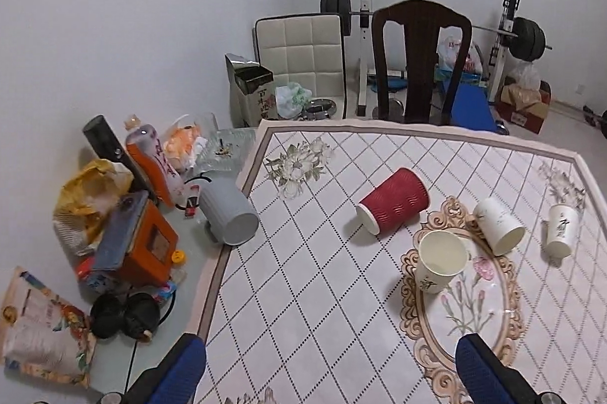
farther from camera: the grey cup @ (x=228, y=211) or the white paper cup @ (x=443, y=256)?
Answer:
the grey cup
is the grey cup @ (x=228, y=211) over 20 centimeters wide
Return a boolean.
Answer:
false
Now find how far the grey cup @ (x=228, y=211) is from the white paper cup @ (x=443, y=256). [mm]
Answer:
348 millimeters
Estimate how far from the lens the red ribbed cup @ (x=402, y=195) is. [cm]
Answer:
48.7 centimeters
